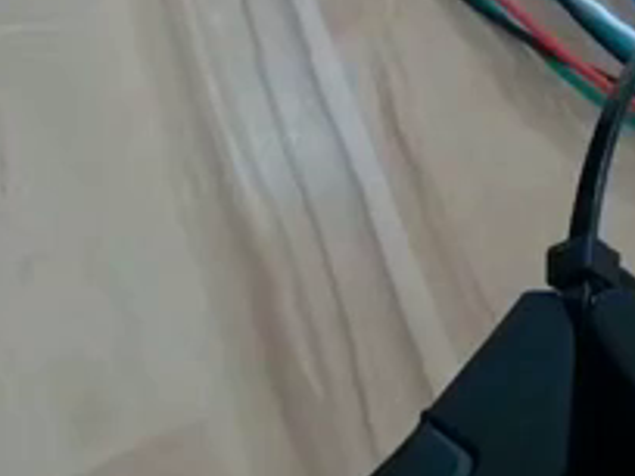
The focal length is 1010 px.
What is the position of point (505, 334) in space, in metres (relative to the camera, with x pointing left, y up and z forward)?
(-0.017, -0.009, 0.092)

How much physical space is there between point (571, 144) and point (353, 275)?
0.05 meters

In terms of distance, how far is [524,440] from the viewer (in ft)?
0.23

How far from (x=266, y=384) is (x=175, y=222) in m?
0.05

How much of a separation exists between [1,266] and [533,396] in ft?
0.63

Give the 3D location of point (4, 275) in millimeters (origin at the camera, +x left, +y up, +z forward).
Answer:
(69, -8, 246)

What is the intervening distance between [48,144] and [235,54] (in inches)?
1.98

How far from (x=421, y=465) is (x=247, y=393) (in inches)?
5.67

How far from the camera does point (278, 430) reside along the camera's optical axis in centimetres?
20.4

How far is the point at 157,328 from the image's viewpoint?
22.5cm

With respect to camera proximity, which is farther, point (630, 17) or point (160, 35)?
point (160, 35)

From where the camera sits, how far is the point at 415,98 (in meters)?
0.23

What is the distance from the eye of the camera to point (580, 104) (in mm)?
212

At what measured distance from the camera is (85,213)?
24.7 cm

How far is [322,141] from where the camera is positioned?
9.15 inches

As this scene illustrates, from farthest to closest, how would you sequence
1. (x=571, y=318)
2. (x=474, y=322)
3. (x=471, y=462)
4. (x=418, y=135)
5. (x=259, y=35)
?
(x=259, y=35), (x=418, y=135), (x=474, y=322), (x=571, y=318), (x=471, y=462)

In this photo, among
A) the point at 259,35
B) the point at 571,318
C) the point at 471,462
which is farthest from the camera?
the point at 259,35

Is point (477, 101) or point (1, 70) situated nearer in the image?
point (477, 101)

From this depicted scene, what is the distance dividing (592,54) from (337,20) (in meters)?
0.07

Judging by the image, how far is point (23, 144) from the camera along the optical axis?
0.26 meters

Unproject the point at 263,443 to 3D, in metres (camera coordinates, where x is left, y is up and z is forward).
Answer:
(0.009, -0.040, 0.204)

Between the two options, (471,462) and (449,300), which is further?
(449,300)

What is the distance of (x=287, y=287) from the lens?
218mm
